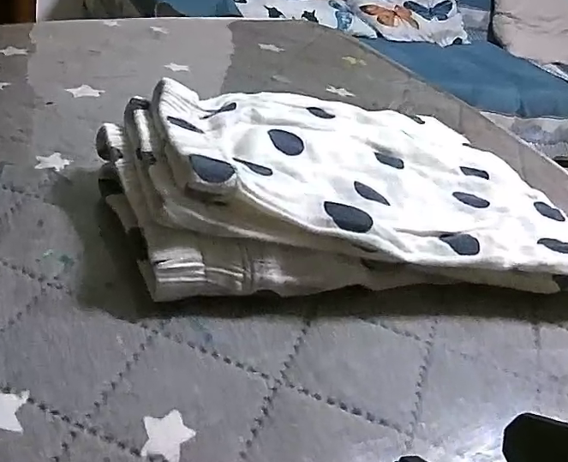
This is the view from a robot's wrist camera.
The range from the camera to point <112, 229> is 29.0 centimeters.
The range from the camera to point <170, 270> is 24.1 centimeters.
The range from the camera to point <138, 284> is 25.9 centimeters.
